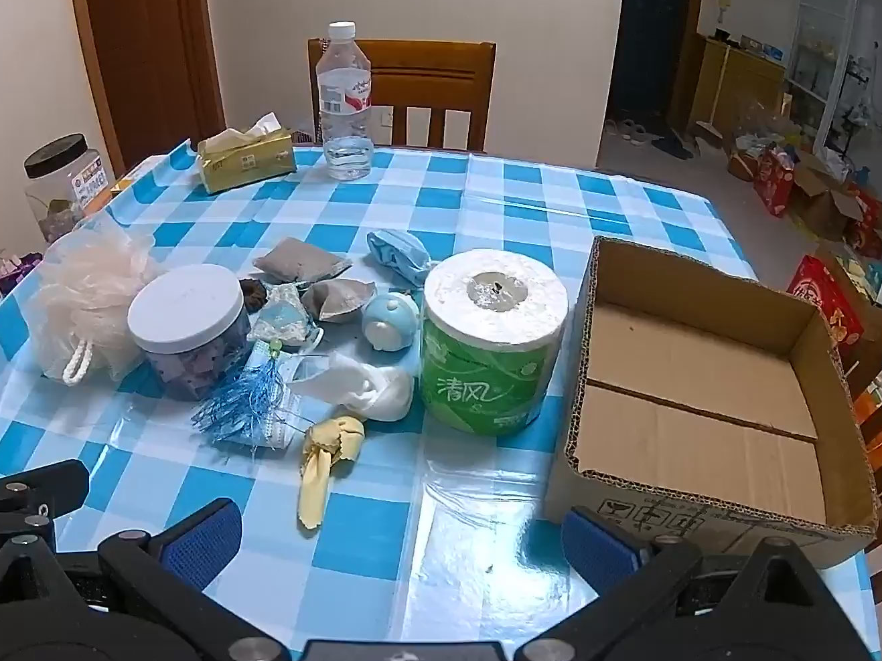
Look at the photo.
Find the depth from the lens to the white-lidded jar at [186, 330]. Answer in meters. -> 0.337
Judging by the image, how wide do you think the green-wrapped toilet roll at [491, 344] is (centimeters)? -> 8.8
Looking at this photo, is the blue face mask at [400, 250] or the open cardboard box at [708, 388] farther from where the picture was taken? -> blue face mask
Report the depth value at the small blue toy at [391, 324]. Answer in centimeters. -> 38.5
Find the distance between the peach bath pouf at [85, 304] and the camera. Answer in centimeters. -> 34.0
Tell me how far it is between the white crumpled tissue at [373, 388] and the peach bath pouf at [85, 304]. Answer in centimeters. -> 24.7
